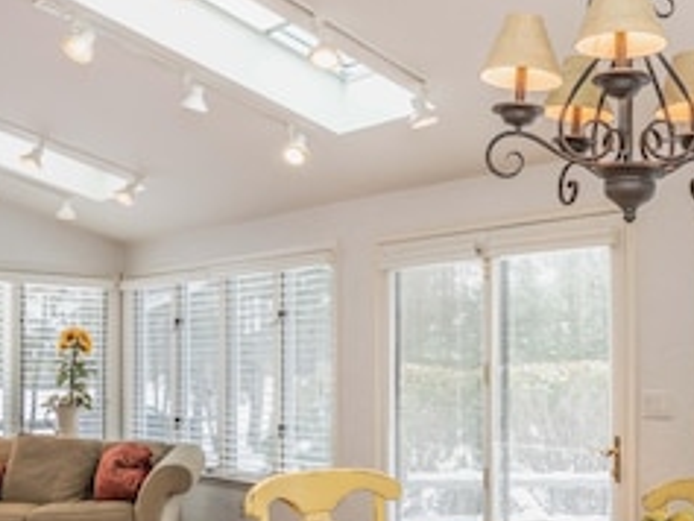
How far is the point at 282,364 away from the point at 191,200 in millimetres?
1219

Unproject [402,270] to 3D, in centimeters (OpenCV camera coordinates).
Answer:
(33, 6, 551)

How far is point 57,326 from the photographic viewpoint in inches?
317

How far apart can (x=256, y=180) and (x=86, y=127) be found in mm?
915

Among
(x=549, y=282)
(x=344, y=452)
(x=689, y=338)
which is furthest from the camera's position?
(x=344, y=452)

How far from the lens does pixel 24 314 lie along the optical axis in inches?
313

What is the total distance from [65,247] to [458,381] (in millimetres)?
4096

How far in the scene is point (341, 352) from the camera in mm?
5888

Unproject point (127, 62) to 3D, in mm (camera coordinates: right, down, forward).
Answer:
(-949, -879, 4924)

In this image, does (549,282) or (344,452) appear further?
(344,452)

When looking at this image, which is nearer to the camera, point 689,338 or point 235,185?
point 689,338

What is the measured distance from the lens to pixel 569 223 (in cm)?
440

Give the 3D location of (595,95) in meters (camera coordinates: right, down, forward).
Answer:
(0.59, -0.39, 2.28)

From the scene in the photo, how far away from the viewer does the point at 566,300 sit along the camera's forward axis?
4.44 metres

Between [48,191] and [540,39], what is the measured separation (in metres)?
5.85

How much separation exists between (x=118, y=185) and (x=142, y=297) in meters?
1.27

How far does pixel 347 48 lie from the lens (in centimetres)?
407

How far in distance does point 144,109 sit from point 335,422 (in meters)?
2.01

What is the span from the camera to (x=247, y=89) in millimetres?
4786

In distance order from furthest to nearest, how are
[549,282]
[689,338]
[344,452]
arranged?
1. [344,452]
2. [549,282]
3. [689,338]

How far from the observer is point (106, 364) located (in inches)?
325

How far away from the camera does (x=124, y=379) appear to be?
324 inches
